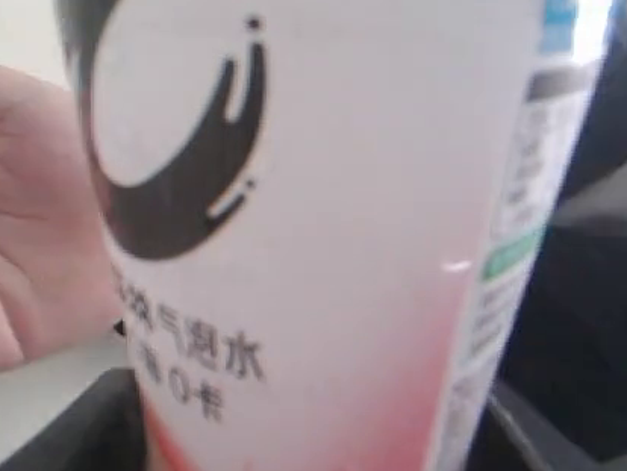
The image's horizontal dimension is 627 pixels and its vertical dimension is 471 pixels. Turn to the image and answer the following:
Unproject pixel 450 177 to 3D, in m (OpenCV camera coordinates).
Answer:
(0.012, -0.005, 0.068)

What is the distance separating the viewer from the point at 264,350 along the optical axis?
0.07m

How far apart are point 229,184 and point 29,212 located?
0.18m

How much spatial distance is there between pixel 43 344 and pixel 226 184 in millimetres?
197

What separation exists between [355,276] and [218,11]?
0.03m

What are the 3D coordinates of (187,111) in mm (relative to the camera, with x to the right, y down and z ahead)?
(-11, -11, 65)

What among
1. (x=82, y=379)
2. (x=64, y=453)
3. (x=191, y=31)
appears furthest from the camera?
(x=82, y=379)

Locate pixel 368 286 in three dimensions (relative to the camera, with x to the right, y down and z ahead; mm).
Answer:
(5, 5, 71)

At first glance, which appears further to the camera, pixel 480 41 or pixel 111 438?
pixel 111 438

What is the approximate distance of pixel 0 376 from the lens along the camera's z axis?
36.3cm

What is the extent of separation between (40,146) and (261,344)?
0.17 m

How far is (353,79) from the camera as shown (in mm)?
63

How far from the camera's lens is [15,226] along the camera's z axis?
0.23 metres

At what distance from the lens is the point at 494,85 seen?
2.56 inches

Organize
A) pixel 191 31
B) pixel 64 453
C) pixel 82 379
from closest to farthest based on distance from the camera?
1. pixel 191 31
2. pixel 64 453
3. pixel 82 379

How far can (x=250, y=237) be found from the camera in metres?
0.07

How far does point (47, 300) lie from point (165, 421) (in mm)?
172

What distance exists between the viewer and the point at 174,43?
0.06 metres

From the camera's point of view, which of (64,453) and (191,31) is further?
(64,453)

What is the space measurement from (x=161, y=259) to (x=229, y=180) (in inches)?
0.48

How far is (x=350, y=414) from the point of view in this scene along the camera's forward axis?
7.7 cm

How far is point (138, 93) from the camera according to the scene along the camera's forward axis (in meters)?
0.07

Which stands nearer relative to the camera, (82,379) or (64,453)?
(64,453)
